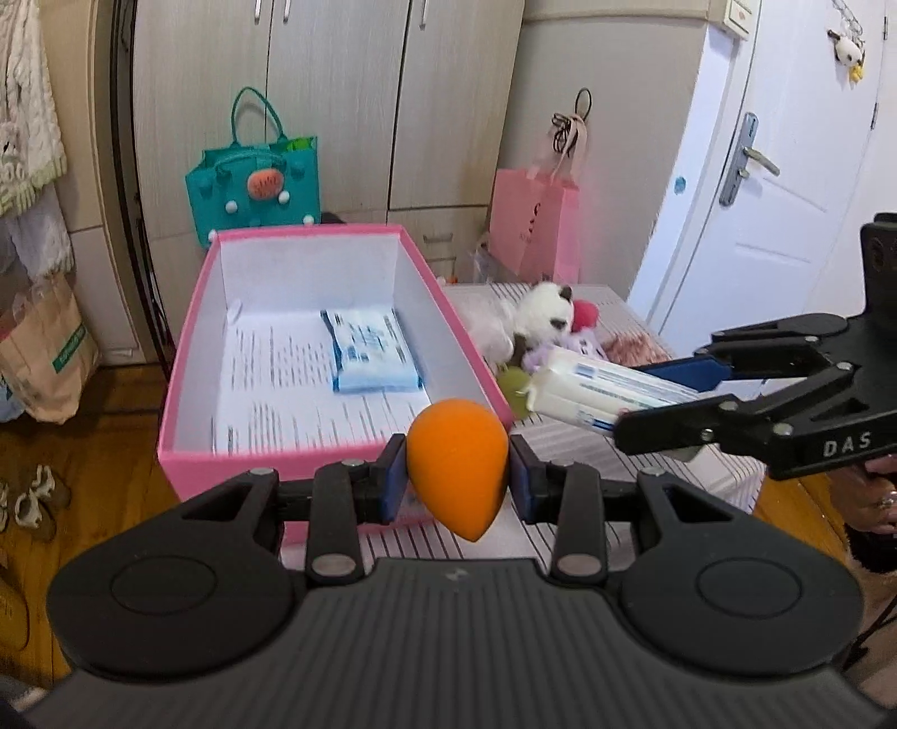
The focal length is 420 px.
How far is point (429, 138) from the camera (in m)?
1.095
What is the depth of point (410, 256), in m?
0.414
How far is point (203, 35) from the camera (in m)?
0.638
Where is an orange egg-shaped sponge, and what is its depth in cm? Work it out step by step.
Pixel: (456, 459)
Edges: (407, 464), (504, 474)
Apparent size = √((504 − 407)² + (474 − 464)²) = 98 px
Real size ≈ 3.3 cm
Depth = focal length × real size / apparent size = 420 × 3.3 / 98 = 14.1 cm
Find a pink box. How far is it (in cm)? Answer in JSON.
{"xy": [250, 398], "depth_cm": 35.3}
